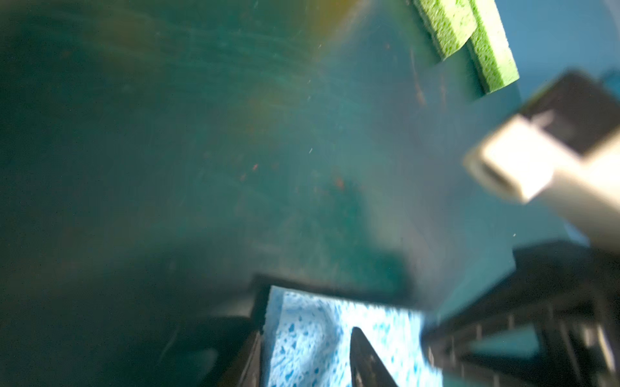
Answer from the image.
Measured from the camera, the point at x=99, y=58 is 0.083 m away.
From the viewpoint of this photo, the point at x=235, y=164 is 0.104 m away.
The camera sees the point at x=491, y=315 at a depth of 0.121 m.
